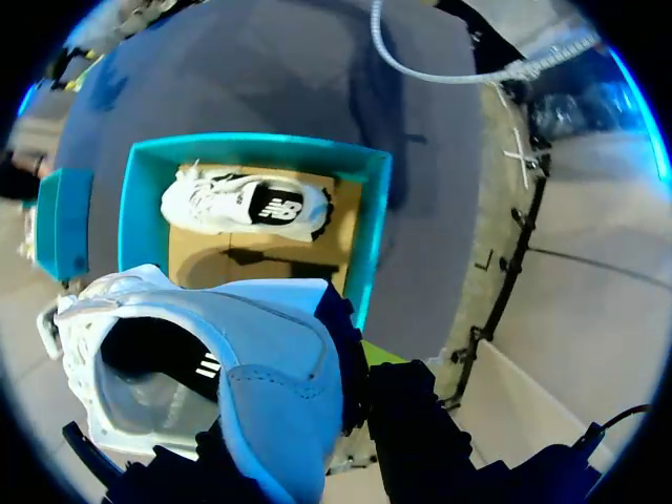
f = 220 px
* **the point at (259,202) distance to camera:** 0.306 metres
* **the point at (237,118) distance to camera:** 0.328 metres
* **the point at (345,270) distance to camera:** 0.371 metres
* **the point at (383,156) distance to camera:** 0.218 metres
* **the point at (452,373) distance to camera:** 1.312 metres
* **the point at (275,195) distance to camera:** 0.308 metres
